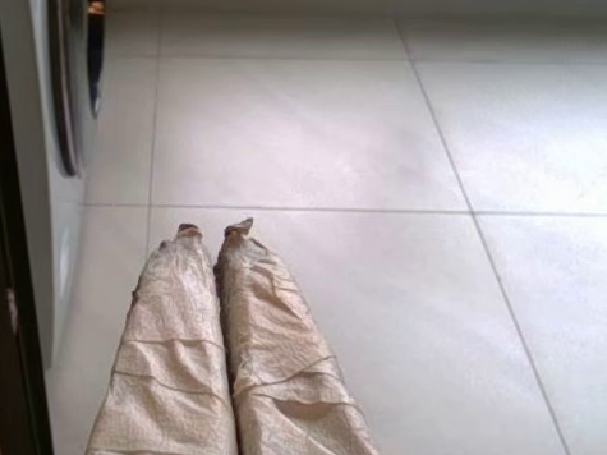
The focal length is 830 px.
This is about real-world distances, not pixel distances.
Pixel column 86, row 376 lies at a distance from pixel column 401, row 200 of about 27.5 inches.
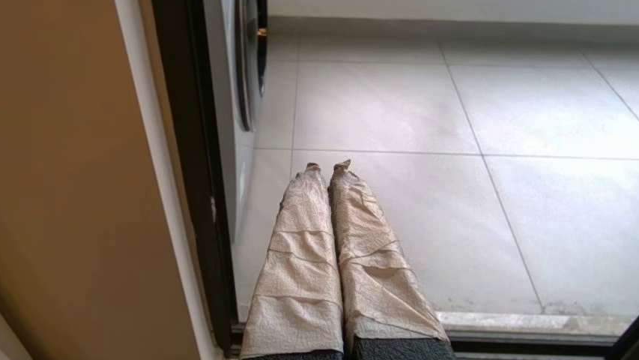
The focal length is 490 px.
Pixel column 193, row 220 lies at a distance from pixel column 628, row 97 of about 68.0 inches.
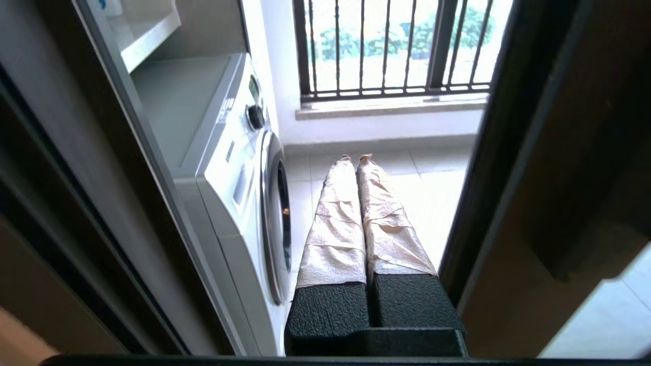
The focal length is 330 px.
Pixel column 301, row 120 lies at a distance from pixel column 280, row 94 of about 7.1 inches.
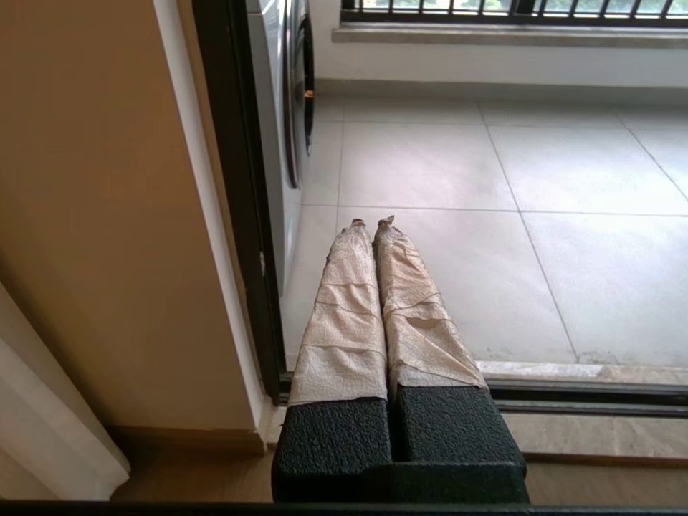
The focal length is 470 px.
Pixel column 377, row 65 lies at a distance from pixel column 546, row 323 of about 51.6 inches.
